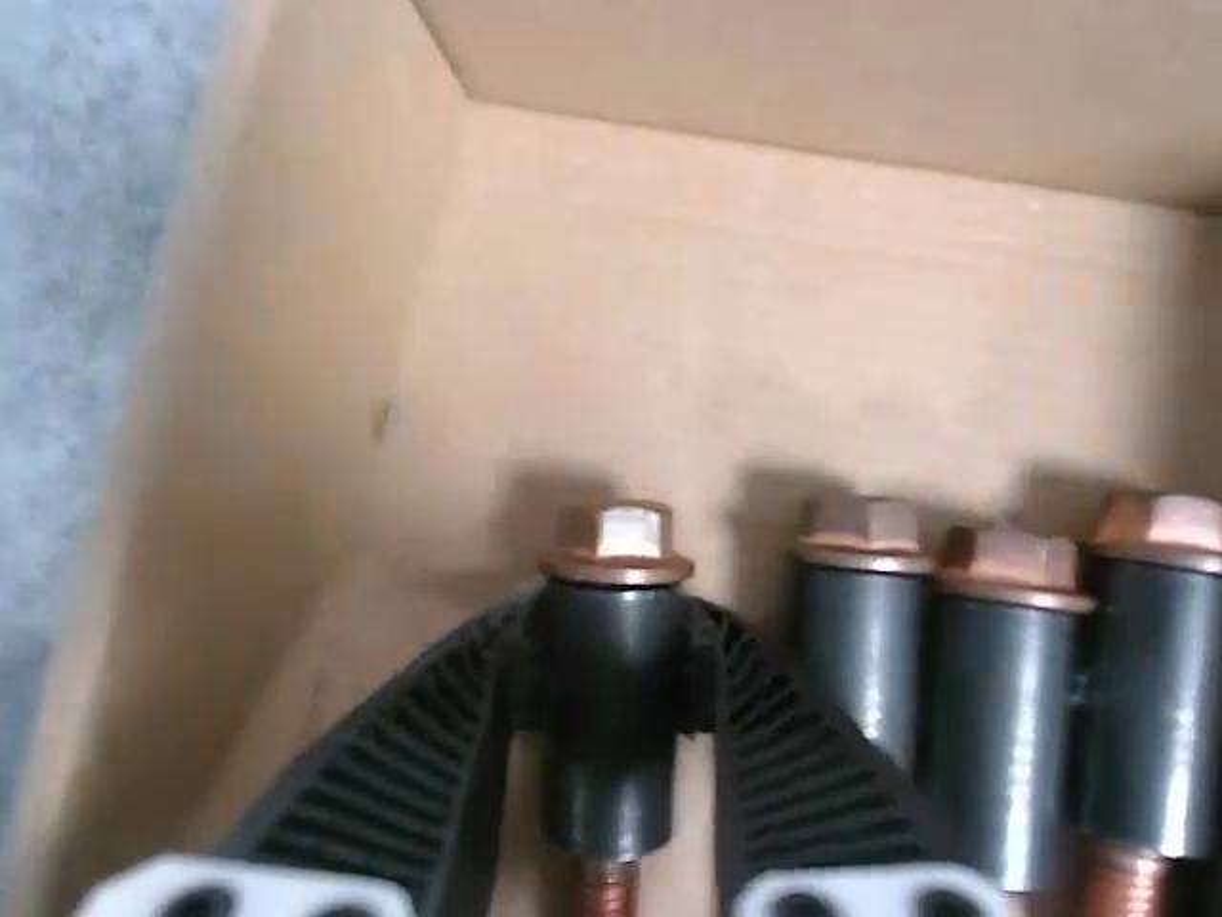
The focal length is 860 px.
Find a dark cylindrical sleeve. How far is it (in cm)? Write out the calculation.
Pixel: (608, 738)
Endpoints: (597, 858), (609, 589)
Size in pixels = √((609 − 597)² + (858 − 589)²) = 269 px
Actual size ≈ 3.2 cm
Depth = focal length × actual size ÷ size in pixels = 860 × 3.2 ÷ 269 = 10.2 cm
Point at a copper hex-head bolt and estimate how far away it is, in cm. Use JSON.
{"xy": [617, 541], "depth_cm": 10.4}
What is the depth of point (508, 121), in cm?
13.3
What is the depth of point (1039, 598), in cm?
9.9
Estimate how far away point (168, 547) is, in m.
0.098
